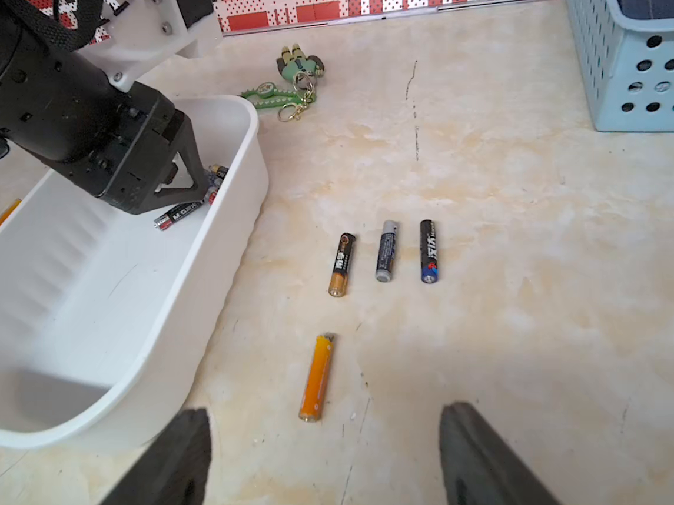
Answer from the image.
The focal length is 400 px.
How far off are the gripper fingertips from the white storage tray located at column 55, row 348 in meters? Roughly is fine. 0.27 m
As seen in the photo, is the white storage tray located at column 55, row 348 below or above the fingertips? above
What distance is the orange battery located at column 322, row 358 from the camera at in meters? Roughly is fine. 0.23 m
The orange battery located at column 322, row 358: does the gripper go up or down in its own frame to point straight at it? down
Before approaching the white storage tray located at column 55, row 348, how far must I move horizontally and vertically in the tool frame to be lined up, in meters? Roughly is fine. 0.19 m left and 0.12 m down
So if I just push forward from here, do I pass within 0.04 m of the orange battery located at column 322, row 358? no
